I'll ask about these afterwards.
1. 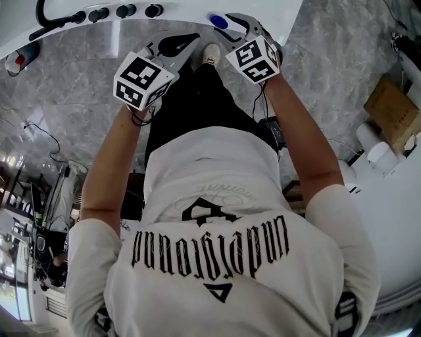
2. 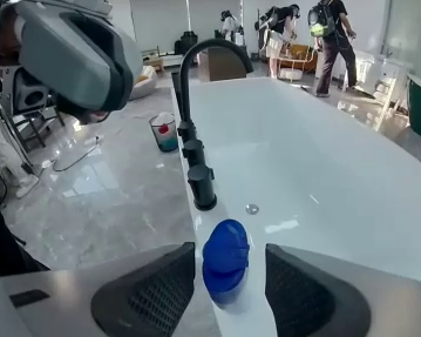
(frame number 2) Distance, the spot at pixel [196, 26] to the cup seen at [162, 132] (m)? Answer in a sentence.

In the real scene, the spot at pixel [196, 26] and the cup seen at [162, 132] are separated by 4.65 m, point to point.

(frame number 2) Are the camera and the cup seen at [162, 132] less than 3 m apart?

yes

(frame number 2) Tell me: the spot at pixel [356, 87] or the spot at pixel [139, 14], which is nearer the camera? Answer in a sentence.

The nearer to the camera, of the spot at pixel [356, 87] and the spot at pixel [139, 14], is the spot at pixel [356, 87].

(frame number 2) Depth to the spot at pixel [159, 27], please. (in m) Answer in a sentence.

Along the camera's viewing axis, the spot at pixel [159, 27] is 4.13 m out.

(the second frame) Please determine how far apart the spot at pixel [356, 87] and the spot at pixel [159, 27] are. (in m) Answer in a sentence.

The distance of the spot at pixel [356, 87] from the spot at pixel [159, 27] is about 5.13 m.

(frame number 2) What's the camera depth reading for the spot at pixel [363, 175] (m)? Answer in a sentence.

The z-distance from the camera to the spot at pixel [363, 175] is 0.58 m.

